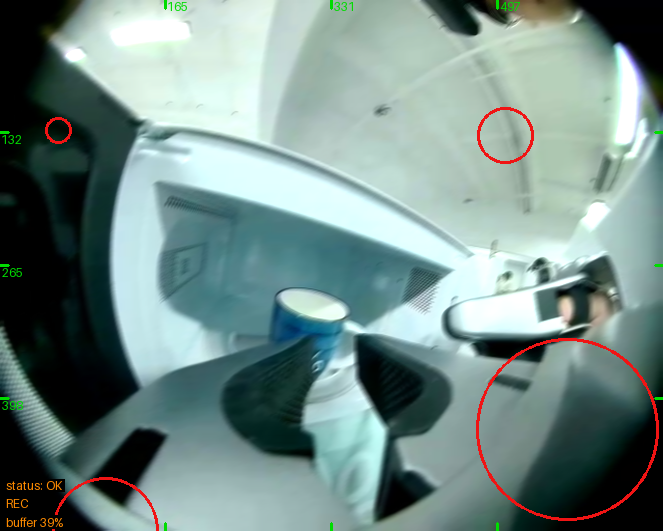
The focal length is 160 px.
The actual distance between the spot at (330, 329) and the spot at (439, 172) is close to 431.3 cm.
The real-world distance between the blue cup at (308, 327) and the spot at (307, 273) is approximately 24.1 cm.
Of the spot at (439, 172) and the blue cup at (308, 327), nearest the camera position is the blue cup at (308, 327).
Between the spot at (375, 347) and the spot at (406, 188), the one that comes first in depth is the spot at (375, 347).
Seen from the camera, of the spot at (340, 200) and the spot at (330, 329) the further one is the spot at (330, 329).
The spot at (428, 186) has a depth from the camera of 357.0 cm.
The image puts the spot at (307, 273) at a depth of 36.5 cm.
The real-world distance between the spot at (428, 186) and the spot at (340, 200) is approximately 474.7 cm.
